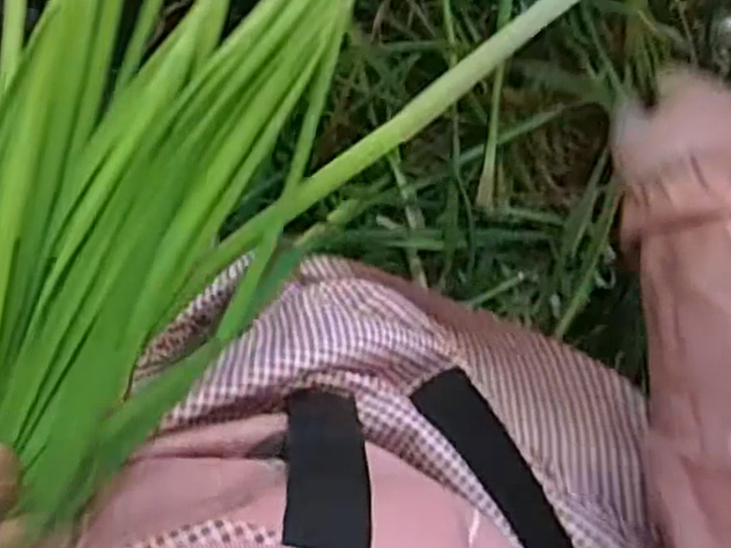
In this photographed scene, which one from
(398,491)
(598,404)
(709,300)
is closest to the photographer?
(398,491)

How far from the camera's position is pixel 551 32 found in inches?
24.09

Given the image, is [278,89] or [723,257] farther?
[723,257]

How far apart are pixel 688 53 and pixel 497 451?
1.097 ft

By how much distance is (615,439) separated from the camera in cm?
44.3

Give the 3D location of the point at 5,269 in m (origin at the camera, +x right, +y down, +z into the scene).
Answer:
(-0.110, -0.001, 0.234)

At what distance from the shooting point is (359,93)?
0.613 m

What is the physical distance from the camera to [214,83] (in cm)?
23.0

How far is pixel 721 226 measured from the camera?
1.339ft

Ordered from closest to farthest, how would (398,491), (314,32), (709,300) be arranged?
(314,32) → (398,491) → (709,300)

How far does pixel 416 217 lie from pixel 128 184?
0.396 metres

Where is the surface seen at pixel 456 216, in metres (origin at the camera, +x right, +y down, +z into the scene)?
(0.063, -0.043, 0.582)

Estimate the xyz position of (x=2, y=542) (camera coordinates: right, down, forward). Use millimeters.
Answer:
(-109, 80, 238)

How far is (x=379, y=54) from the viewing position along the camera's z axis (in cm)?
60.5

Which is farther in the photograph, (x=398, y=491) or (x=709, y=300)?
(x=709, y=300)

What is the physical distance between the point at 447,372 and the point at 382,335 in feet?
0.164

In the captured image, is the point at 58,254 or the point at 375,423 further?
the point at 375,423

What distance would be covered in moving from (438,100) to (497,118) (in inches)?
14.42

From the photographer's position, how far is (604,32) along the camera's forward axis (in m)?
0.599

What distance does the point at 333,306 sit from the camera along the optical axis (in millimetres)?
441

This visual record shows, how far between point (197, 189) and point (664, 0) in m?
0.480

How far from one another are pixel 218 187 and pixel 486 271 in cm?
43.4

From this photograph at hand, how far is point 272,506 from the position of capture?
0.298m
